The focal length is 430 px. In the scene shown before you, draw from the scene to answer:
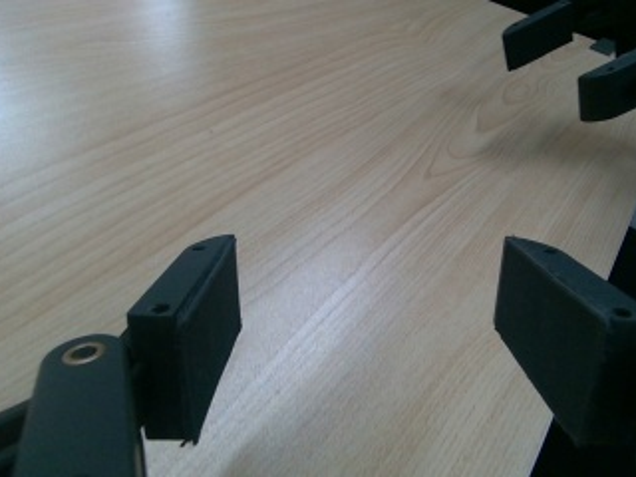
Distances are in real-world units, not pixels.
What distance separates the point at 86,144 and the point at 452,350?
0.646 feet

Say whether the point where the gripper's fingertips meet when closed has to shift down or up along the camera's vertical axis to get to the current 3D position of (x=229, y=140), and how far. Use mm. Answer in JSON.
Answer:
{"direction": "up", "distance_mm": 61}

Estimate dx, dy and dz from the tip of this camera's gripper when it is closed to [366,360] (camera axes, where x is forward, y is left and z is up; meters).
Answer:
(0.041, -0.004, -0.036)

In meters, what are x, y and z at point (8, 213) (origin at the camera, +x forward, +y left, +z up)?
(0.181, 0.127, 0.010)

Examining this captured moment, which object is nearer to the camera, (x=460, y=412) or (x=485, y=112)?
(x=460, y=412)

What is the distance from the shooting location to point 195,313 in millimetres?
74

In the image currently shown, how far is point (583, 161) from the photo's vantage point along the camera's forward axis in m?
0.270

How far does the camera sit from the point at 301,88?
28.6 cm

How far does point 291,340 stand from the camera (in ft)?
0.512

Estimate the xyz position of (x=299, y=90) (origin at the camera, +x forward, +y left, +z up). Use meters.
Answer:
(0.284, 0.012, 0.098)

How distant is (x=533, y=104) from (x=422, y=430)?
274 millimetres

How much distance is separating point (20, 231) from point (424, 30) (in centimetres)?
36.1

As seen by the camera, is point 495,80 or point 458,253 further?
point 495,80

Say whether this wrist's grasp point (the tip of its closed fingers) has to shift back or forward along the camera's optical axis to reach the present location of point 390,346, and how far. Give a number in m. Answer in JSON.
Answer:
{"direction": "forward", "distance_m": 0.046}

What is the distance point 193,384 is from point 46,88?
0.806 feet

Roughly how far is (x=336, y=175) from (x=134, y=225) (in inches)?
3.96

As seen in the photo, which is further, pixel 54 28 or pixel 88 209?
pixel 54 28

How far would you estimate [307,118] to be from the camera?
0.261m

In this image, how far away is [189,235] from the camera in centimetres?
18.5

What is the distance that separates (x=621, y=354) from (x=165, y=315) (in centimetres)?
7.0

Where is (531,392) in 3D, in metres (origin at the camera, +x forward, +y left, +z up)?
(0.153, -0.077, -0.056)

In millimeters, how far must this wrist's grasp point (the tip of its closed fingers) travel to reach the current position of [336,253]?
75

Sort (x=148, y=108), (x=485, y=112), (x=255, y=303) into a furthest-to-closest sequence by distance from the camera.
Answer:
(x=485, y=112), (x=148, y=108), (x=255, y=303)

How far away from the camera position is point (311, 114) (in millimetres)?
265

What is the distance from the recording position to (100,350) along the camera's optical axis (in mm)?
67

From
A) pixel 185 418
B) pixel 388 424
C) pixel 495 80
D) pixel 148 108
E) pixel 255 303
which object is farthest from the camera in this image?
pixel 495 80

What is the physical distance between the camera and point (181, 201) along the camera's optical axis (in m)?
0.198
